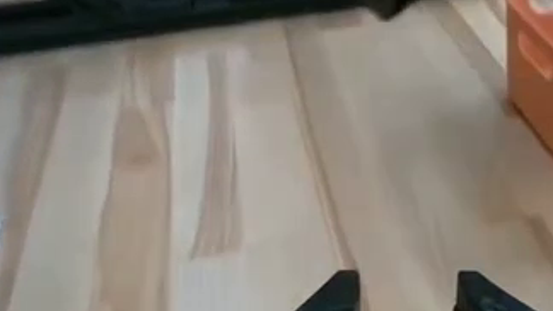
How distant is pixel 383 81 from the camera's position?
1.469 ft

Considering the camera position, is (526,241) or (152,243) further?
(152,243)

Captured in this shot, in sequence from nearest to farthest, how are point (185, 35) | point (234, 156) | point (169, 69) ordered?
point (234, 156) < point (169, 69) < point (185, 35)

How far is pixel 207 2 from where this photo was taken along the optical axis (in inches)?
21.54

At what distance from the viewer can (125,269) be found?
0.33 m

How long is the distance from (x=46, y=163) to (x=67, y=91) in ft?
0.31

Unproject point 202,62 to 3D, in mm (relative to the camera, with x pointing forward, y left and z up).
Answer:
(502, 60, 78)

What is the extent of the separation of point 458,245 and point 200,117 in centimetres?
22.3

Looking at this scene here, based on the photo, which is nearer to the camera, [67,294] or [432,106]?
[67,294]

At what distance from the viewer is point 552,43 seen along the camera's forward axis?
0.32m

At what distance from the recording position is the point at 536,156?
0.35 metres

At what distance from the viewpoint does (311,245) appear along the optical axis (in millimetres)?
323

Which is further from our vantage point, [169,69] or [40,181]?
[169,69]

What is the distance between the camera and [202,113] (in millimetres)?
441

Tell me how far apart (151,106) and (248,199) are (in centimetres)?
14.1

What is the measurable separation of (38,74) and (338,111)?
0.879ft

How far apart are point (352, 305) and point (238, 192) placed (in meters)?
0.28

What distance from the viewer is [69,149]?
0.43 metres

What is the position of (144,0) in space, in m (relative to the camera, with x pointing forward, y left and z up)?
(0.552, 0.118, 0.140)

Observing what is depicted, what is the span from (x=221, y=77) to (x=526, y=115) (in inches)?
9.69

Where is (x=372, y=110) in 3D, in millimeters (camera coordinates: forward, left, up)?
(418, -74, 34)

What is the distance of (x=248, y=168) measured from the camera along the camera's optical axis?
1.263 feet

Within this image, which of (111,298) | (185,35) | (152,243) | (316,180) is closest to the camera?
(111,298)
